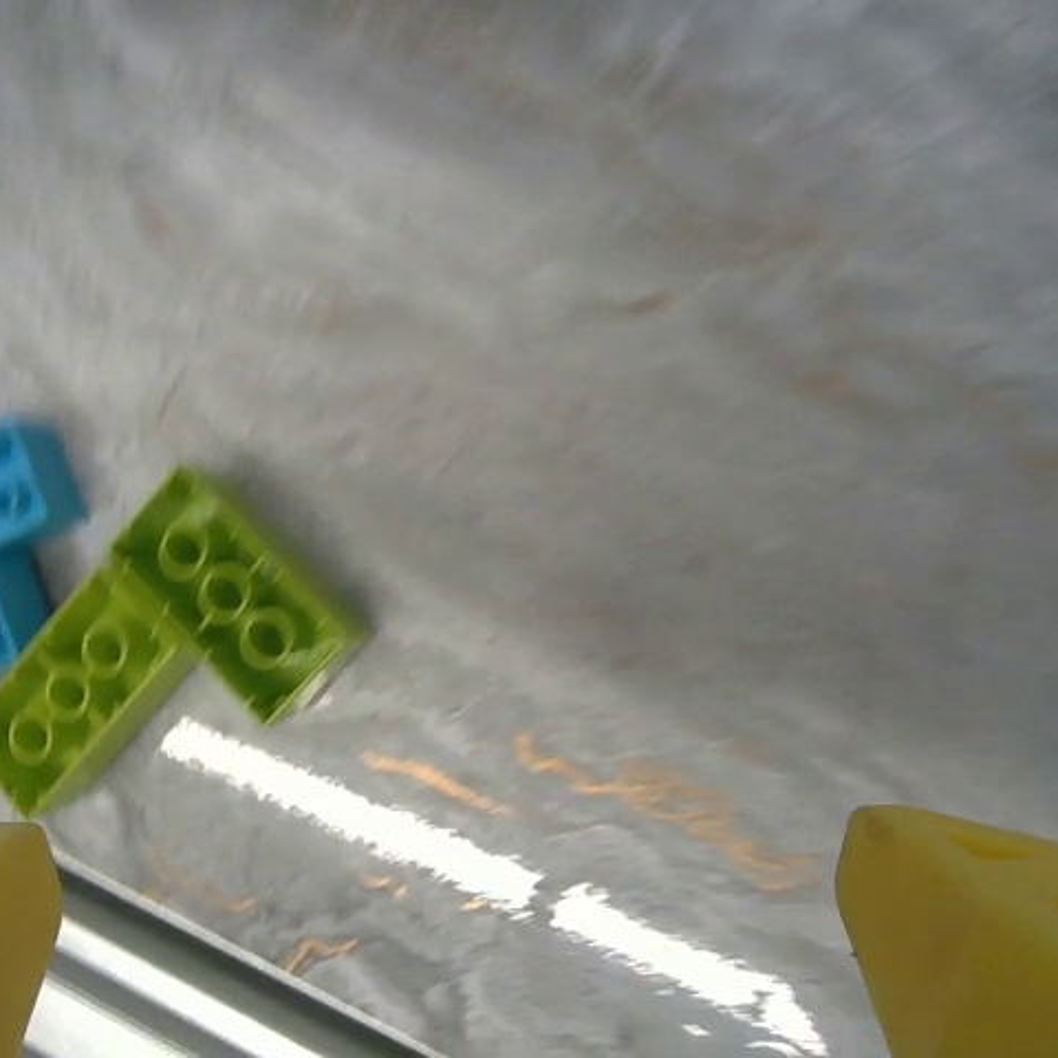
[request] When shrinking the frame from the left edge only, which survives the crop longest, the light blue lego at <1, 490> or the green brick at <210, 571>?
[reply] the green brick
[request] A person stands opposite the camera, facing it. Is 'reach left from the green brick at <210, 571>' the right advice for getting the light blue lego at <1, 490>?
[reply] no
